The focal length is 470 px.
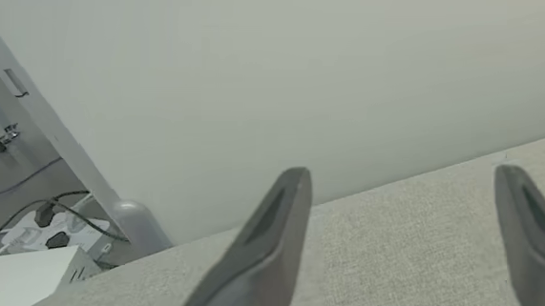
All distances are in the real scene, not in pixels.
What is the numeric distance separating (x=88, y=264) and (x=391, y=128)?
1.677 feet

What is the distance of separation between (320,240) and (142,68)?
11.86 inches

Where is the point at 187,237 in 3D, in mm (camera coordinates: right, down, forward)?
(-118, 123, 720)

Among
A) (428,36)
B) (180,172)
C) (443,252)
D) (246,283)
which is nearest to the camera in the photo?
(246,283)

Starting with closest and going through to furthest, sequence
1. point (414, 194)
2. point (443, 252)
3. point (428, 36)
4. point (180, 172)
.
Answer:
1. point (443, 252)
2. point (414, 194)
3. point (428, 36)
4. point (180, 172)

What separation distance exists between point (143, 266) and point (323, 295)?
0.571 feet

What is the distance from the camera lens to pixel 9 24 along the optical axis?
518 mm

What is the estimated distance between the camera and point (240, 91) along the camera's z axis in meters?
0.563

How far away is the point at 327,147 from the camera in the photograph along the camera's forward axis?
2.007 feet

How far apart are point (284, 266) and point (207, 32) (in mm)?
463

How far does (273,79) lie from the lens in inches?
21.70

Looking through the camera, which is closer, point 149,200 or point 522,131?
point 522,131

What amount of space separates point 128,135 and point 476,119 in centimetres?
43.6

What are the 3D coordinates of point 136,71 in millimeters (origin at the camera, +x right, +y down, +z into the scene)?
(-143, -89, 549)

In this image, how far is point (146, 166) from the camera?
0.637 meters

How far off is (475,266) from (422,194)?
0.088m

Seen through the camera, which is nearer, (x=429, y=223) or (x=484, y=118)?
(x=429, y=223)

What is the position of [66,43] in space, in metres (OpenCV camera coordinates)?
(-0.205, -0.113, 0.531)

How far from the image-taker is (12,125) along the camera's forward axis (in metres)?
1.520

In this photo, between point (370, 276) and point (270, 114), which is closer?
point (370, 276)

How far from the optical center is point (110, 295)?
40.0 cm

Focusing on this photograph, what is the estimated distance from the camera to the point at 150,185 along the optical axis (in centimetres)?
65.7

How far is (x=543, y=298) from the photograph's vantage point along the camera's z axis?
6.9cm
